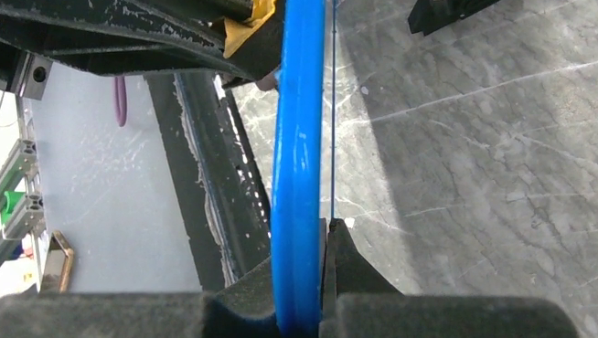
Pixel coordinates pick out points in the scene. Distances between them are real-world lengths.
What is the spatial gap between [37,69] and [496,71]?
0.246 metres

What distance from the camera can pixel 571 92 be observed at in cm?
21.9

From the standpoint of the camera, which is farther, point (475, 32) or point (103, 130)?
point (103, 130)

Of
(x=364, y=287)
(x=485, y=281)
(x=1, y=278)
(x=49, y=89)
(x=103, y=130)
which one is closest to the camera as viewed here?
(x=364, y=287)

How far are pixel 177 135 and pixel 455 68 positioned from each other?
0.329 m

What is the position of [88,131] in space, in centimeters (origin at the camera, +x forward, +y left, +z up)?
(65.6, 32.8, 5.9)

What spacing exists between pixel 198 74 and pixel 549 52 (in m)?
0.360

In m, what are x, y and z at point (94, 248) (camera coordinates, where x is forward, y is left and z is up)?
(0.608, 0.297, -0.116)

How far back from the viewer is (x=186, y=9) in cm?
12.9

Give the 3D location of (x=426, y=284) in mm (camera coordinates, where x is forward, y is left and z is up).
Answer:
(268, -89, -81)

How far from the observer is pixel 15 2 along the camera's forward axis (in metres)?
0.106

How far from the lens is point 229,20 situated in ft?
0.437

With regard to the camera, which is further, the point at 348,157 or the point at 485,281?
the point at 348,157

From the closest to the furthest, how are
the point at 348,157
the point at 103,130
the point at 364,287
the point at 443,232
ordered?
the point at 364,287 → the point at 443,232 → the point at 348,157 → the point at 103,130

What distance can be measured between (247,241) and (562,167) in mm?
277

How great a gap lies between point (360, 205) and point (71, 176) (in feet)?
1.841

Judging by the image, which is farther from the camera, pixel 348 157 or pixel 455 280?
pixel 348 157

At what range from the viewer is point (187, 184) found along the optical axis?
0.458m

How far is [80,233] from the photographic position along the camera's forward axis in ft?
2.113

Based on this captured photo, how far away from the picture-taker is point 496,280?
23.7 cm

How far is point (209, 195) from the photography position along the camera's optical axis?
43.0cm

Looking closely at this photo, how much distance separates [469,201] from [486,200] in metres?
0.011

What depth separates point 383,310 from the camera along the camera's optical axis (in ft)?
0.104
